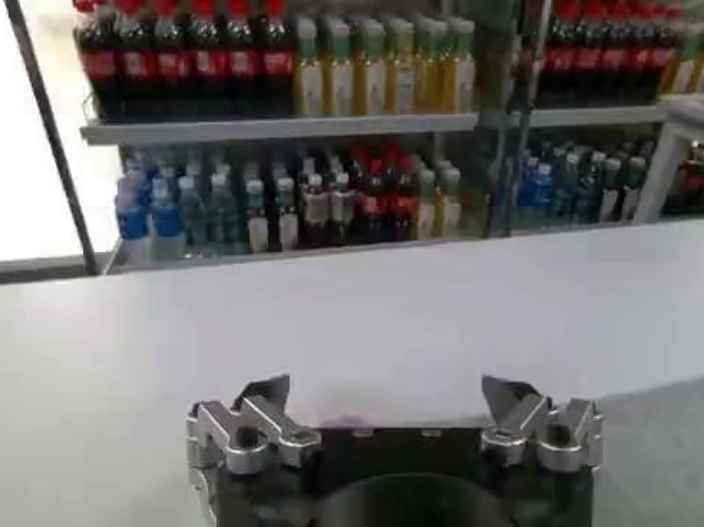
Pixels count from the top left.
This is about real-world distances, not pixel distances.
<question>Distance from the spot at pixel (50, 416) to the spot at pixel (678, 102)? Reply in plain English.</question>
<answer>The distance separating the spot at pixel (678, 102) and the spot at pixel (50, 416) is roughly 123.6 centimeters.</answer>
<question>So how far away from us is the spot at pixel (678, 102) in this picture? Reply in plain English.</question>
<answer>Measured from the camera, the spot at pixel (678, 102) is 101.4 centimeters away.</answer>
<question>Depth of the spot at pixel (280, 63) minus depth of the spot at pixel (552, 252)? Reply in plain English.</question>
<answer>Depth-wise, the spot at pixel (280, 63) exceeds the spot at pixel (552, 252) by 61.2 centimeters.</answer>
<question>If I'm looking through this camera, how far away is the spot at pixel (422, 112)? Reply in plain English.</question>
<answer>The spot at pixel (422, 112) is at a depth of 114.2 centimeters.</answer>
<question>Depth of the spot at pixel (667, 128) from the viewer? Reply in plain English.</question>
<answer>The camera depth at the spot at pixel (667, 128) is 108.3 centimeters.</answer>
